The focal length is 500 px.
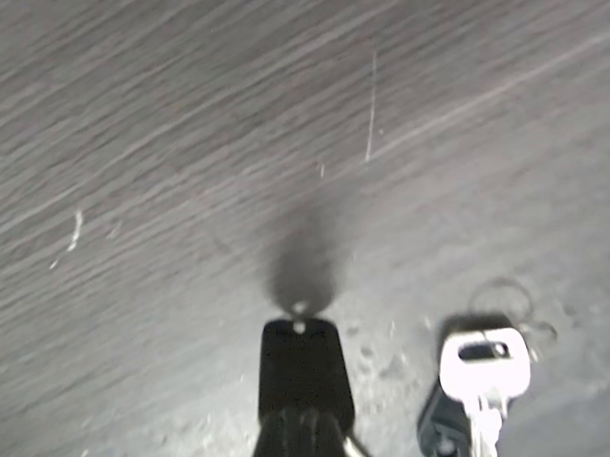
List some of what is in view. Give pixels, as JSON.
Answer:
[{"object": "black fob", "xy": [297, 360]}]

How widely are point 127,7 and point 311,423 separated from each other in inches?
4.21

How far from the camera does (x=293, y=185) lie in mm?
143

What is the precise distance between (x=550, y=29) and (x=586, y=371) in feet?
0.313

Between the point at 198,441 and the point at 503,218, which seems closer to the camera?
the point at 503,218

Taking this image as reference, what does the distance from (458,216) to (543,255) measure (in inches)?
1.06

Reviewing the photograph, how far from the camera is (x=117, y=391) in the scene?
6.68 inches

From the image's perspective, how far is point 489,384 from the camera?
0.154m

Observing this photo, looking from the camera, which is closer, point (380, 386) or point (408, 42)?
point (408, 42)

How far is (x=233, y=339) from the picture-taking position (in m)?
0.160

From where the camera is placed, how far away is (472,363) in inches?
6.00

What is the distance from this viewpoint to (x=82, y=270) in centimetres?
15.7

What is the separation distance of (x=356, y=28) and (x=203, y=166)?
0.056 meters

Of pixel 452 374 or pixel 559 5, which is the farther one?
pixel 452 374

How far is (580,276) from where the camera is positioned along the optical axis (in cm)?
14.6

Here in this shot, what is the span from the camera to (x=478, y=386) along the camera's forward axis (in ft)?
0.506

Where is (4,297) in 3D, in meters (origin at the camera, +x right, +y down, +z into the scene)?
(-0.093, 0.019, 0.162)

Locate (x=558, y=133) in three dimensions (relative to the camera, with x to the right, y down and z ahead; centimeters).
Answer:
(6.9, -2.5, 13.3)
